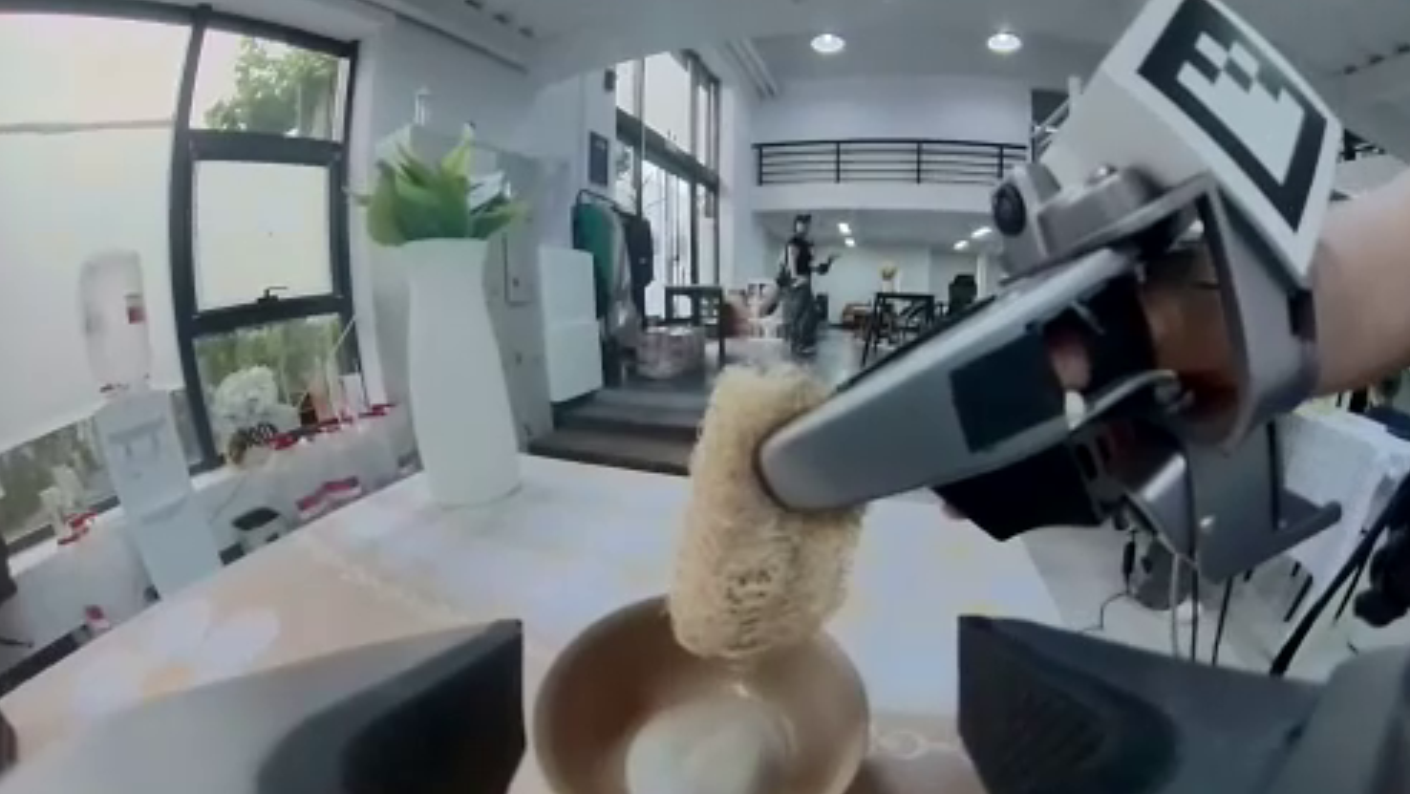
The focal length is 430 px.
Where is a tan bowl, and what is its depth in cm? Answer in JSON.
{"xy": [703, 738], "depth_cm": 15.0}
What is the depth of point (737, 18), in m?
2.120
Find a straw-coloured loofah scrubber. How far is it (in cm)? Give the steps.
Pixel: (766, 517)
Endpoints: (688, 499), (861, 528)
Span in pixels = sqrt((861 - 688)**2 + (528 - 499)**2) = 175 px
Physical span ~ 5.4 cm
Depth = focal length * physical span / span in pixels = 430 * 5.4 / 175 = 13.3 cm
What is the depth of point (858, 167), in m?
5.681
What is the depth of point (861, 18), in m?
1.963
